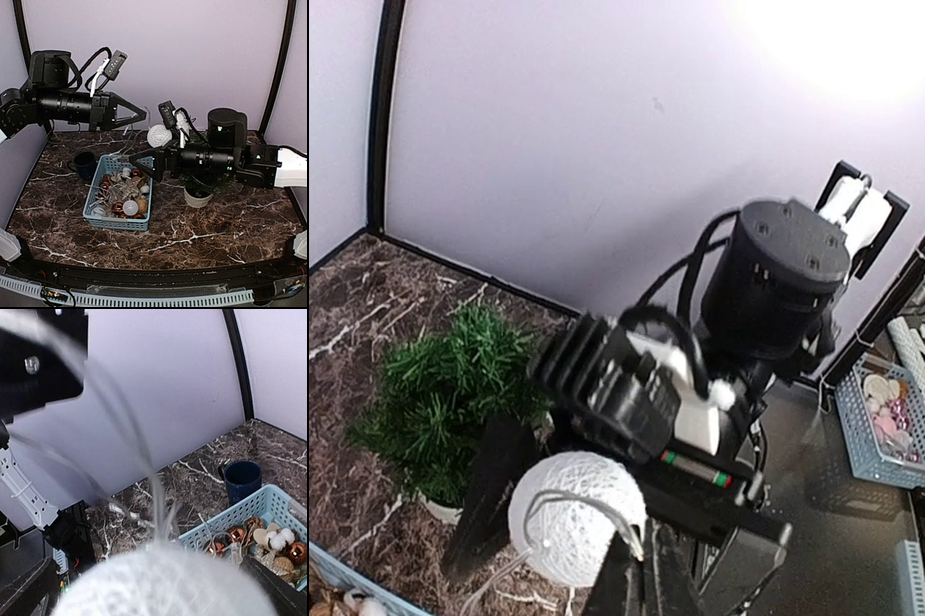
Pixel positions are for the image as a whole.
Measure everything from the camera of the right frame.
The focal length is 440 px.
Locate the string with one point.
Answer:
(621, 522)

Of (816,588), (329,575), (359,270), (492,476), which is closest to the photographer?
(492,476)

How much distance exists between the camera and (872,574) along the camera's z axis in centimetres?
53.0

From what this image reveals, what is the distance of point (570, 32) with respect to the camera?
1.908 feet

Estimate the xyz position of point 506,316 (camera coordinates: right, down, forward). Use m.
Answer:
(-0.192, 0.014, 0.747)

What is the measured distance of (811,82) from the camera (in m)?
0.542

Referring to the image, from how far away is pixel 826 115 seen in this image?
563 millimetres

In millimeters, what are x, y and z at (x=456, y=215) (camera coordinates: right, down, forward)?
(-321, -182, 825)

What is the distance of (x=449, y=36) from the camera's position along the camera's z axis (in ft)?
2.023

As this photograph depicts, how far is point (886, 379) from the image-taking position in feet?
2.756

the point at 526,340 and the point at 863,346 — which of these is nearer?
the point at 526,340

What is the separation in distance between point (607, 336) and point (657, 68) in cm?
59.8

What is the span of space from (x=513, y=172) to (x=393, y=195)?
304 millimetres

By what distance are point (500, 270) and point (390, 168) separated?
0.321 meters

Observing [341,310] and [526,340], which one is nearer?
[526,340]

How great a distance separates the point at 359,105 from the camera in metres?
0.658

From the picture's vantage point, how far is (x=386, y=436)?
0.316 m

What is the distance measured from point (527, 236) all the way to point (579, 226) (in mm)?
108
